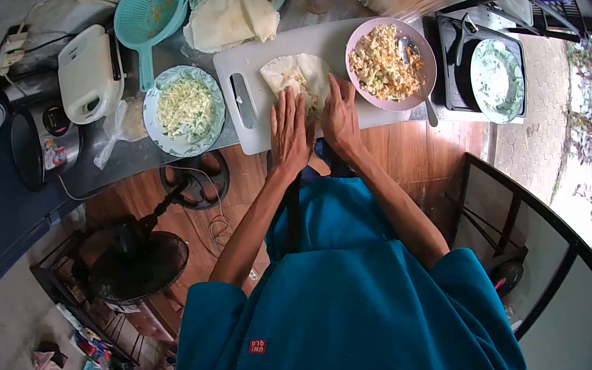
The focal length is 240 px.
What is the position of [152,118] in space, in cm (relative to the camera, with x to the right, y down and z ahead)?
(-34.4, -16.8, 49.2)

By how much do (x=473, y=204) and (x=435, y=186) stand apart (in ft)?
0.982

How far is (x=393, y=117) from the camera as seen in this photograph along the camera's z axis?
1.620 ft

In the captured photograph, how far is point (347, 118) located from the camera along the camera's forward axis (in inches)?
16.65

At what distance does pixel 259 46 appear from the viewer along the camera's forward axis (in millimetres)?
442

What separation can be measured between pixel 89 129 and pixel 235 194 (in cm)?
102.1

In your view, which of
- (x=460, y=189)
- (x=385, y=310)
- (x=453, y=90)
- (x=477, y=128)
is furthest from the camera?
(x=460, y=189)

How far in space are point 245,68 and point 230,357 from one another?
0.515m

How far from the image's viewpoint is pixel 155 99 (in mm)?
474

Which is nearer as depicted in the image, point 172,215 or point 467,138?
point 467,138

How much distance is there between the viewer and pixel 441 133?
4.021 feet

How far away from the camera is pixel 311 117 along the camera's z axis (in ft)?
1.621

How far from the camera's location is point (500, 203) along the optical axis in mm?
1068

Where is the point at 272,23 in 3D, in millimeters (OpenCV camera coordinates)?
(-41, -324, 397)

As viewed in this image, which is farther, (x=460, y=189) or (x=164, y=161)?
(x=460, y=189)

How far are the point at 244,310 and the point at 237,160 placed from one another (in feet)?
3.870

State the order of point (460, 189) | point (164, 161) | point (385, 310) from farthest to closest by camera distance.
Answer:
point (460, 189)
point (164, 161)
point (385, 310)

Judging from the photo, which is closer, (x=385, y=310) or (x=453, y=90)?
(x=385, y=310)

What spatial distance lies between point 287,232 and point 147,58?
467 mm

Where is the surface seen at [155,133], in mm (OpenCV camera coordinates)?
(-341, -133, 506)

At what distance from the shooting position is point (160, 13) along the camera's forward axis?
383 mm

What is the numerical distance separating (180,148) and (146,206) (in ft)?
4.344

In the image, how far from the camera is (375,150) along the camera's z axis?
130.8 centimetres
